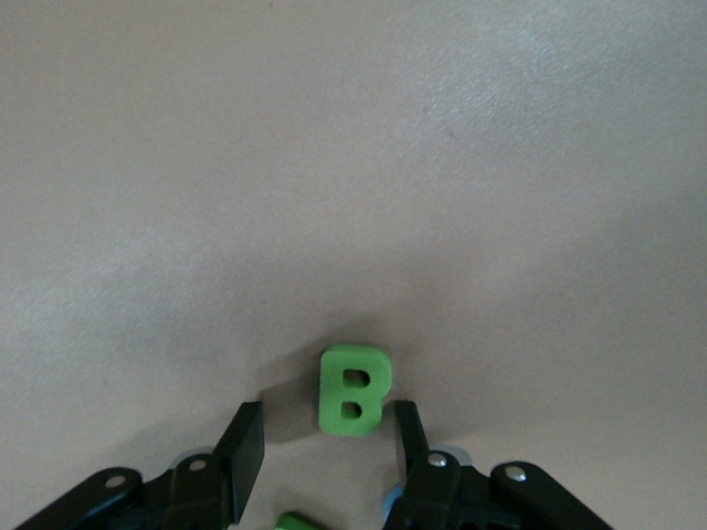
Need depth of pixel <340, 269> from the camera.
The distance from the camera to pixel <340, 269> is 15.2 centimeters.
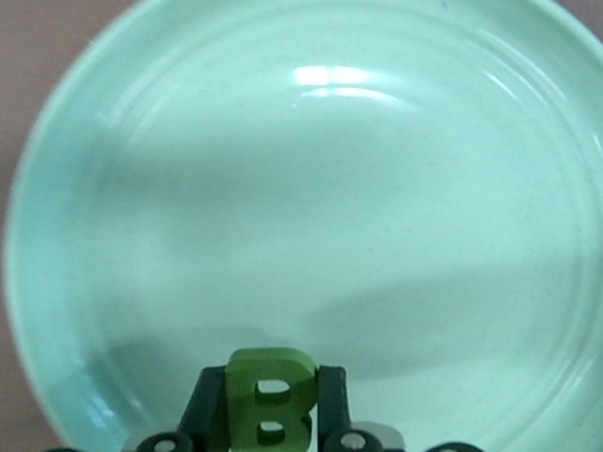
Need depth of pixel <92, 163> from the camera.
The distance from the camera to pixel <92, 163> is 17.2 centimeters.
